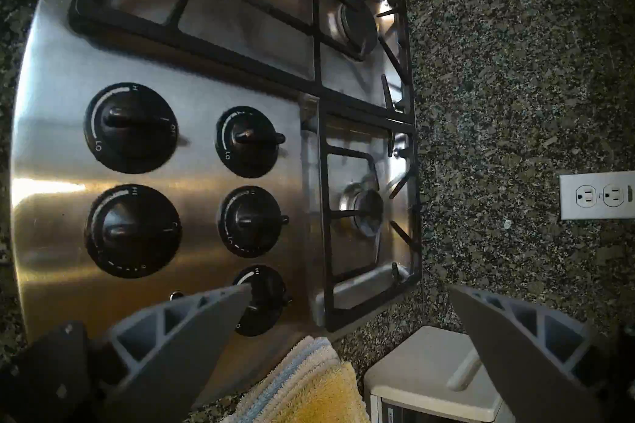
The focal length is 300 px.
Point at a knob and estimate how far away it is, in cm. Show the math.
Position in the image: (132, 129)
Edges: (83, 128), (178, 128)
Size in pixels = 178 - 83 = 95 px
True size: about 6.8 cm
Depth = focal length * true size / size in pixels = 300 * 6.8 / 95 = 21.5 cm
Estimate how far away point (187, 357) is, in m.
0.074
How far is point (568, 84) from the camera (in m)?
0.412
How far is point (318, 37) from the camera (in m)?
0.334
